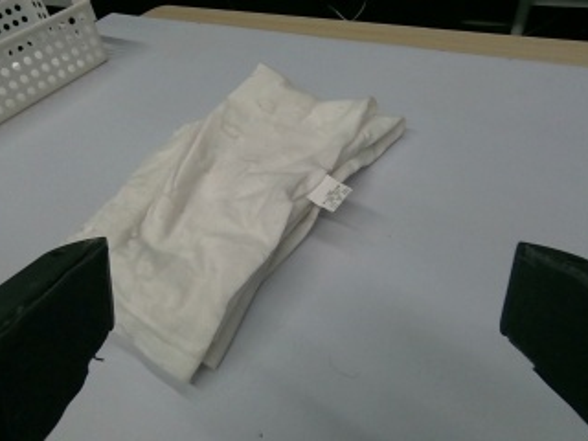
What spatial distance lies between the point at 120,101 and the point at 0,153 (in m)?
0.131

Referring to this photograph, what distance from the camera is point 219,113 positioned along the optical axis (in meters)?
0.323

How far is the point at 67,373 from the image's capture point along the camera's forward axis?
0.221 feet

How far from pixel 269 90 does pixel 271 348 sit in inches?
8.58

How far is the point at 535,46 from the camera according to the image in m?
0.424

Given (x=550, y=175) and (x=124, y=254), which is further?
(x=550, y=175)

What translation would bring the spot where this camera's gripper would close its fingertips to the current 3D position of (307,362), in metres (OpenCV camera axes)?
(0.006, 0.065, 0.090)

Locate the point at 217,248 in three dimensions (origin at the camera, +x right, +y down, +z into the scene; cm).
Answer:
(-4.5, 1.7, 23.3)

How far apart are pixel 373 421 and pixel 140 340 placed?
0.123 m

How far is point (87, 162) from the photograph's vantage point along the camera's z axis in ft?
1.157

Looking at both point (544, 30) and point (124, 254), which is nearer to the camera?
point (124, 254)

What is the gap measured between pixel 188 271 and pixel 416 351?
127mm

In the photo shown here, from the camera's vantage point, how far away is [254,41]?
18.96 inches

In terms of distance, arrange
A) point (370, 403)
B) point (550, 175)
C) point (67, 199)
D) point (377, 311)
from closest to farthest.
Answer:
1. point (370, 403)
2. point (377, 311)
3. point (550, 175)
4. point (67, 199)

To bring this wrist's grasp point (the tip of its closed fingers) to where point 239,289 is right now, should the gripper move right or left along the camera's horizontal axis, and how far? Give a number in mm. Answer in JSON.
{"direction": "left", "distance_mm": 29}

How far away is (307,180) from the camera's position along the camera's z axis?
0.255 meters

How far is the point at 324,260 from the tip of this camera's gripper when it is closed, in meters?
0.135

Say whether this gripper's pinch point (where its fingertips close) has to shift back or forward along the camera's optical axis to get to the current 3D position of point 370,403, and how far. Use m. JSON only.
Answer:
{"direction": "forward", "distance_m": 0.073}

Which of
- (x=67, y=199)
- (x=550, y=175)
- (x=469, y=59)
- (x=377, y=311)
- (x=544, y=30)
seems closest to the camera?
(x=377, y=311)

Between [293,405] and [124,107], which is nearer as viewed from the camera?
[293,405]

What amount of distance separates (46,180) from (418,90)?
1.112 ft

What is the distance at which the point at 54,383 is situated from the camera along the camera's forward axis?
64 mm

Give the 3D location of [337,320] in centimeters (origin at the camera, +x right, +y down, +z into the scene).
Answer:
(2.3, 5.4, 21.7)

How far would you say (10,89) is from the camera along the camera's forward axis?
1.380 feet

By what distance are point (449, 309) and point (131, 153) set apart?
287 mm

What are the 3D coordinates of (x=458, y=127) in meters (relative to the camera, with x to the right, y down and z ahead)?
(0.125, -0.071, 0.314)

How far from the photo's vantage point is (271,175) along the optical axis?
0.274m
